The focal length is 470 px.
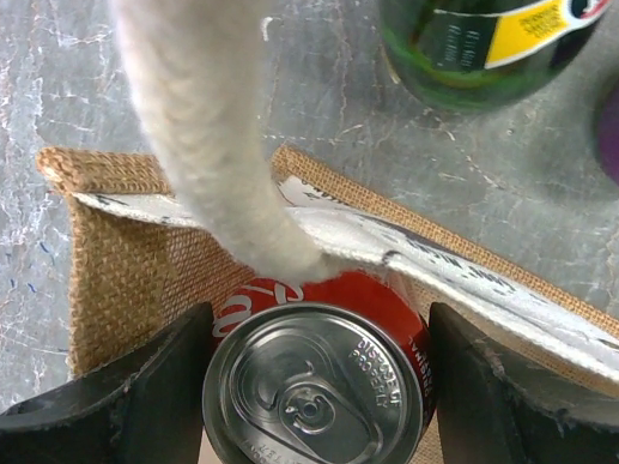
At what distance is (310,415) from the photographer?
0.361 ft

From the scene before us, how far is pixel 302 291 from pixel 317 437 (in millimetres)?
35

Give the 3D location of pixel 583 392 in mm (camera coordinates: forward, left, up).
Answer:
(77, -48, -28)

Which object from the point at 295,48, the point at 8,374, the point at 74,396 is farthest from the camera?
the point at 8,374

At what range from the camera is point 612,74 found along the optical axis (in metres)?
0.196

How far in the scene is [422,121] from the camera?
0.218 meters

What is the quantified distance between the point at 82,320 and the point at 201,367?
0.033m

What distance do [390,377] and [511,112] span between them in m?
0.151

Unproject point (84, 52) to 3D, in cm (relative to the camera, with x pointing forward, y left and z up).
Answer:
(25.3, 11.8, 9.4)

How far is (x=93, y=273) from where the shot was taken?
0.333 ft

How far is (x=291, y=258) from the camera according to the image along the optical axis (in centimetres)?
10.7

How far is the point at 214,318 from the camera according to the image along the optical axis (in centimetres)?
13.3

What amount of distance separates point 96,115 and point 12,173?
66mm

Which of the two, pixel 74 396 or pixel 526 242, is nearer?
pixel 74 396

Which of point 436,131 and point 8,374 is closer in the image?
point 436,131

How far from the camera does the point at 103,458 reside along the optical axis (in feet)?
0.227

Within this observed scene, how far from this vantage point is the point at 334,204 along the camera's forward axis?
21.9 cm

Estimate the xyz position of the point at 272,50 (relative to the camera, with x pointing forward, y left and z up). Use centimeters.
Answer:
(22.9, 1.8, 8.7)

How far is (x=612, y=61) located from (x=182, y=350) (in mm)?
207

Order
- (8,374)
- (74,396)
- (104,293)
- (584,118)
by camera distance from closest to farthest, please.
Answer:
(74,396) → (104,293) → (584,118) → (8,374)

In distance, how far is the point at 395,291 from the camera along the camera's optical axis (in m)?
0.119

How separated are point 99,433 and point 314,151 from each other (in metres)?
0.180

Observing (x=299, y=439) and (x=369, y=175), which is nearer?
(x=299, y=439)
